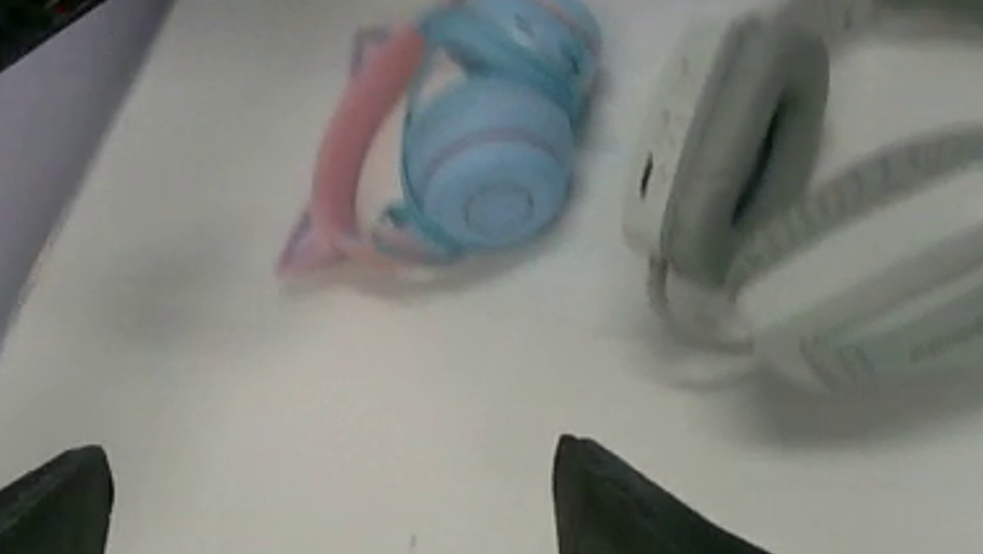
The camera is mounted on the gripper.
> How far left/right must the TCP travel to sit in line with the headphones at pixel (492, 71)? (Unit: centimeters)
Close to 7 cm to the right.
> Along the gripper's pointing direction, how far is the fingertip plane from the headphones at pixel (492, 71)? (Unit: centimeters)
The headphones at pixel (492, 71) is 34 cm ahead.
